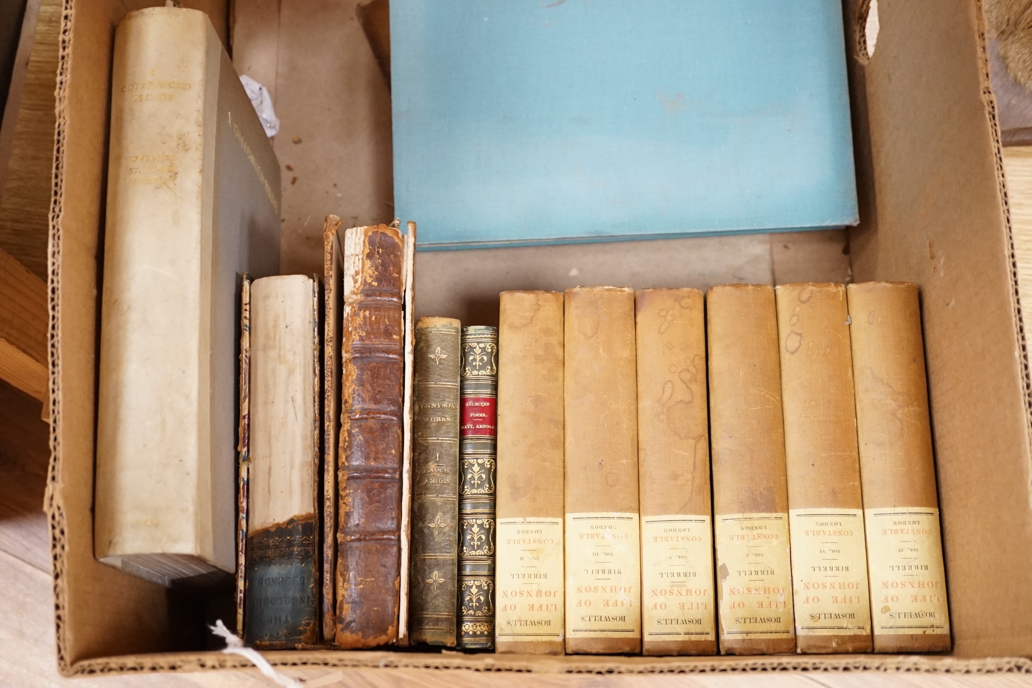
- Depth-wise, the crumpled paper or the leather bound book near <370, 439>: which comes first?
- The leather bound book
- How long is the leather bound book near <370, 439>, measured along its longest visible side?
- Roughly 193 millimeters
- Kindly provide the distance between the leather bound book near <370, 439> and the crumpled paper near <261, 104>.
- Roughly 259 millimeters
